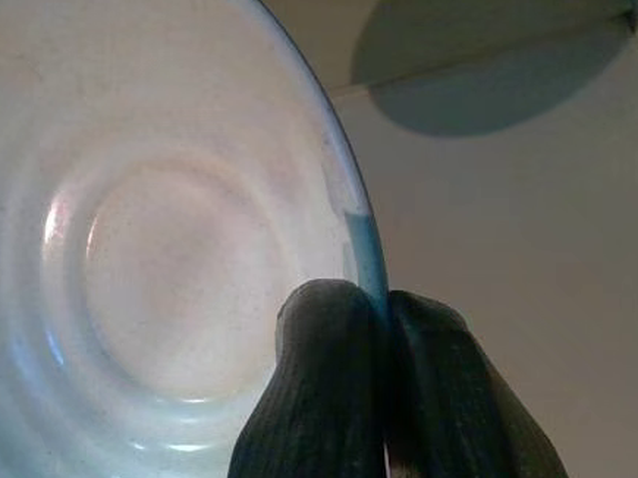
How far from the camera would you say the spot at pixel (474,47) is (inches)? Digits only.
22.2
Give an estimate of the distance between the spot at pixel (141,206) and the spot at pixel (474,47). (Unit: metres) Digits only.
0.483
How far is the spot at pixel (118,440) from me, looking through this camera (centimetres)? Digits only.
16.2
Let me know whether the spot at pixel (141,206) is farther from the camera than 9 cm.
Yes.
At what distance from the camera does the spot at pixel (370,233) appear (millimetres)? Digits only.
94
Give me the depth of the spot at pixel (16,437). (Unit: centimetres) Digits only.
16.5
